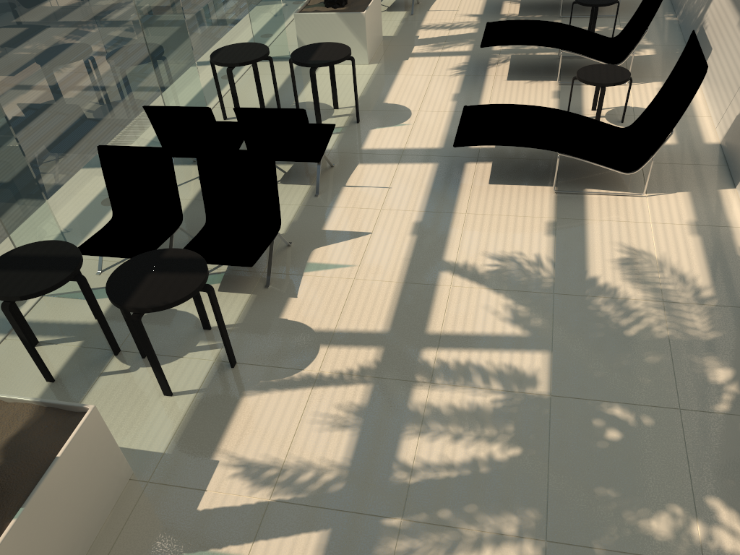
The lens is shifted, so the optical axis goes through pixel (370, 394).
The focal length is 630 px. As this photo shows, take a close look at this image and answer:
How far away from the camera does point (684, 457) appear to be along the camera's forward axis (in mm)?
3853

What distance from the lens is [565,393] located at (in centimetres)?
429

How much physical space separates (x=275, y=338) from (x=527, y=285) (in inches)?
81.7

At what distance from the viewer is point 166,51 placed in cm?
659

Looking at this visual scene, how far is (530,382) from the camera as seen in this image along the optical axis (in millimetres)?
4379

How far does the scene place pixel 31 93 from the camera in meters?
5.13

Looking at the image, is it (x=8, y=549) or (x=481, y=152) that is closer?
(x=8, y=549)

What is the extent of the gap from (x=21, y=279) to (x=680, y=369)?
4588mm

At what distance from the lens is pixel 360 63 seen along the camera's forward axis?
8800mm

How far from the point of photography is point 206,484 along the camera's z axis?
3.97 meters

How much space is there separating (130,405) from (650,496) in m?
3.49

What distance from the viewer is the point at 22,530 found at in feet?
10.3

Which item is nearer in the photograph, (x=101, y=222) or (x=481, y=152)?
(x=101, y=222)

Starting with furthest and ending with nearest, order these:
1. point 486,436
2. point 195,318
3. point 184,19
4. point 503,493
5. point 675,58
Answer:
1. point 675,58
2. point 184,19
3. point 195,318
4. point 486,436
5. point 503,493

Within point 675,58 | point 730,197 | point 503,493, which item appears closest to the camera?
point 503,493

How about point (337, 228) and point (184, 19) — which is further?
point (184, 19)

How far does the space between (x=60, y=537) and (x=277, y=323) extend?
229 cm

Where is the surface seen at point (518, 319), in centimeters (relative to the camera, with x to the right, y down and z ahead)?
(114, -58, 485)

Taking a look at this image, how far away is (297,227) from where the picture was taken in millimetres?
5988

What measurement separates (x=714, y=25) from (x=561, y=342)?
573 centimetres

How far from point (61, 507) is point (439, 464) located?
218cm

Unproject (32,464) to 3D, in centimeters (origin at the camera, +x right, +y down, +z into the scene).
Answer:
(-181, 37, 338)

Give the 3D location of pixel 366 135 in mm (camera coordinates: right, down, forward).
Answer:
(-37, -2983, 7250)
